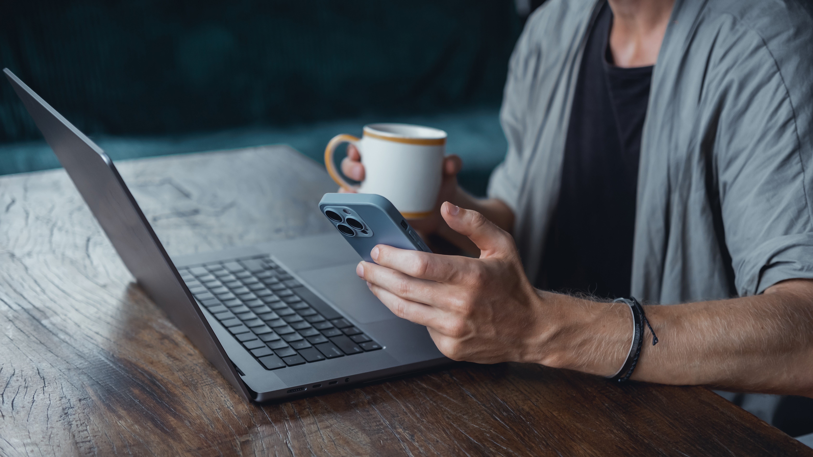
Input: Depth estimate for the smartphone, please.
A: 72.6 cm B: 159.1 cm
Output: A
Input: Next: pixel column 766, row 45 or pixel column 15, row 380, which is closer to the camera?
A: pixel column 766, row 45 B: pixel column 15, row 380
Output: B
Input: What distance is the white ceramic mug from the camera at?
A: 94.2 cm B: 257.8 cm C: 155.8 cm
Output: A
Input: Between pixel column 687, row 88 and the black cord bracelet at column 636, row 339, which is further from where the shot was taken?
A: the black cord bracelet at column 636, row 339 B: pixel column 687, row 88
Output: B
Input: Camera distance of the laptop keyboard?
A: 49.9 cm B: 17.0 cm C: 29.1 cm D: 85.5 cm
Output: D
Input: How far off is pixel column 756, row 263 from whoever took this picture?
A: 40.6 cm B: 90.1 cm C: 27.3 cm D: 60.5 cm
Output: B
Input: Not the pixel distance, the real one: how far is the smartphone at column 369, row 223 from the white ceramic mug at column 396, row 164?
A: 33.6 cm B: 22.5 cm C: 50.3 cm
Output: B
